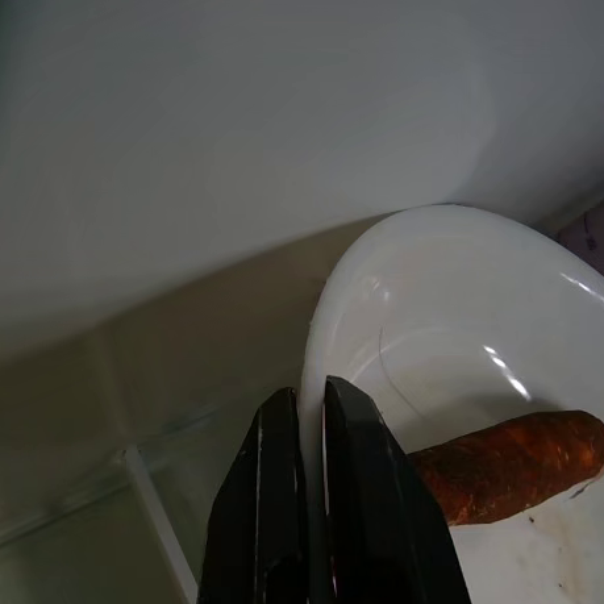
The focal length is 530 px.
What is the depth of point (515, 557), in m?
0.16
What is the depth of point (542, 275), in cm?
18.1
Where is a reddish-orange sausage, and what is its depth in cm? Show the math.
Pixel: (507, 463)
Edge pixels: (502, 422), (531, 507)
Size in the image = √((531 − 502)² + (507 − 422)²) = 90 px
True size ≈ 2.5 cm
Distance from the camera = focal length × true size / size in the image = 530 × 2.5 / 90 = 14.7 cm
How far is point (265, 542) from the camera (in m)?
0.07
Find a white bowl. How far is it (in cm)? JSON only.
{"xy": [474, 340], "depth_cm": 18.5}
